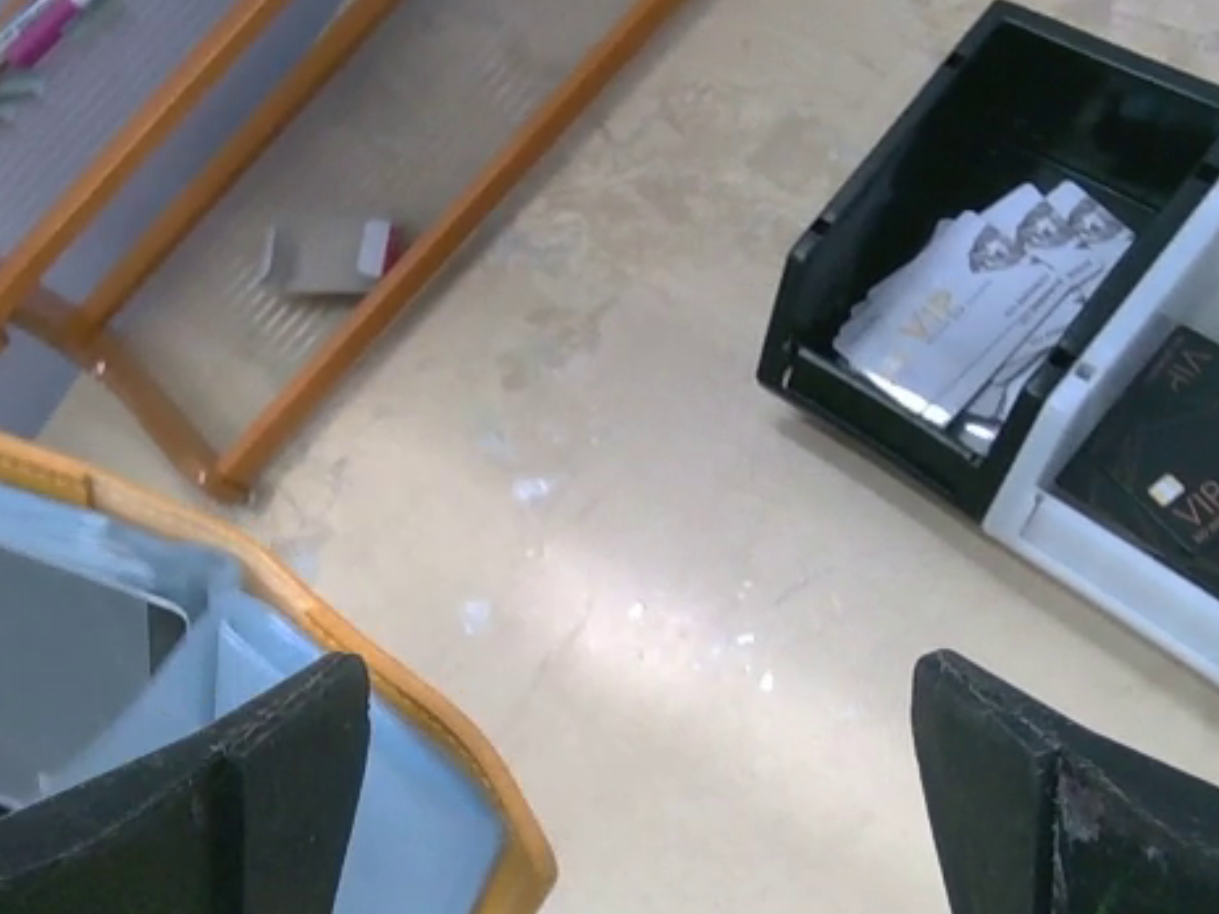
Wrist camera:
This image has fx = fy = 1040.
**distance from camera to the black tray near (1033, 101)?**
445 mm

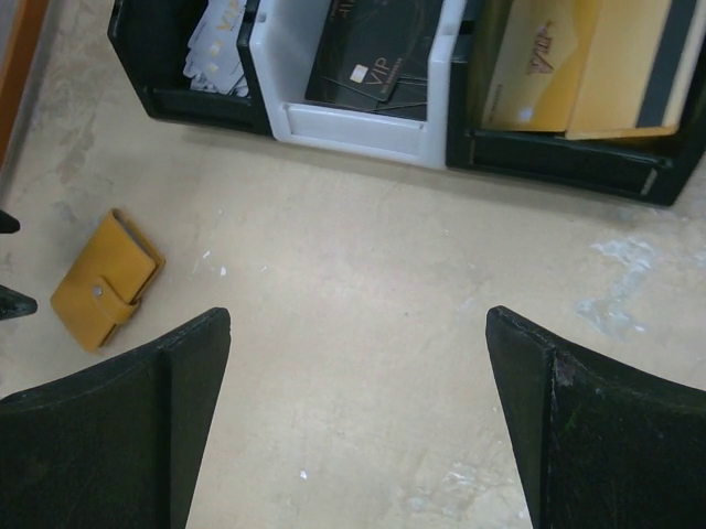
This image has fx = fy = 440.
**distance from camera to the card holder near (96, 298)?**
360 mm

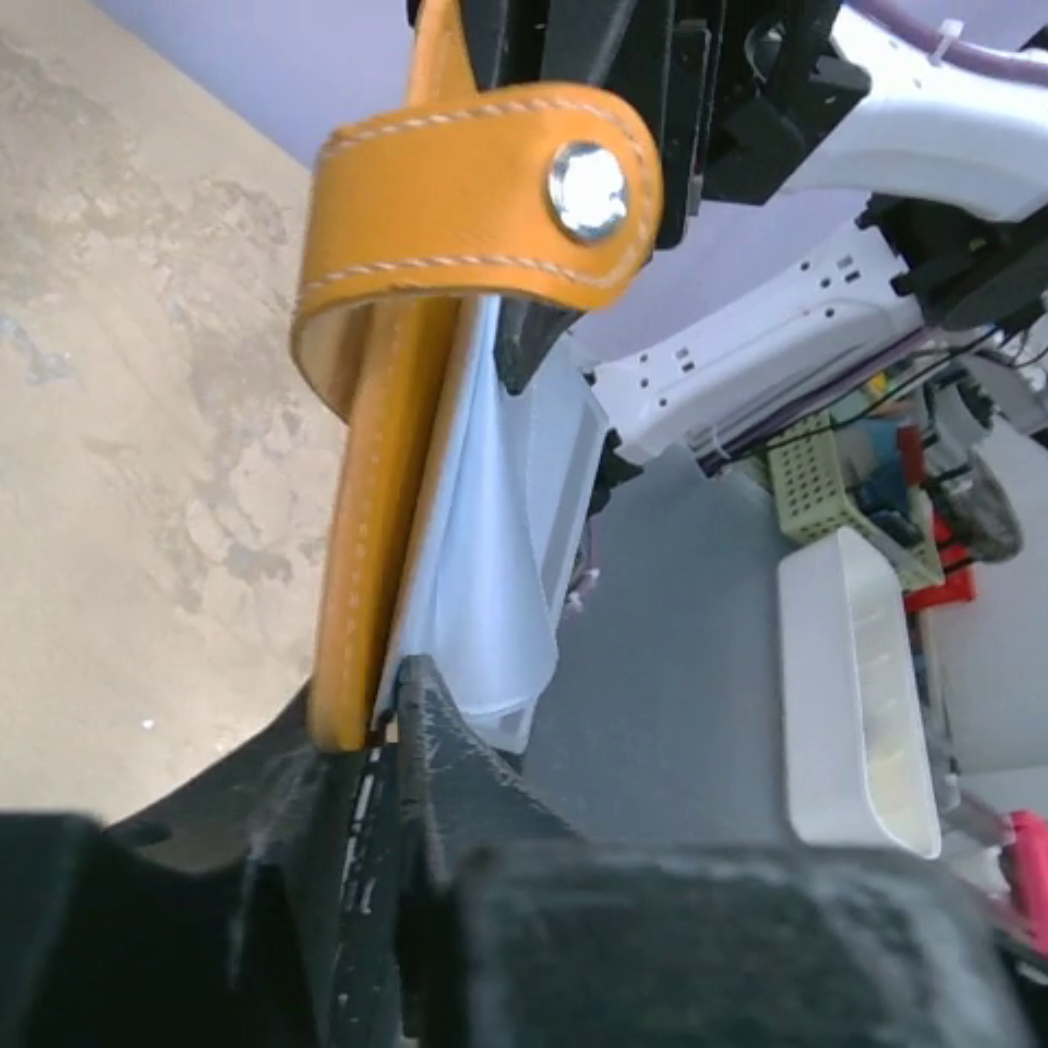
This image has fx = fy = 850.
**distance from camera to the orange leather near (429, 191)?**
110 mm

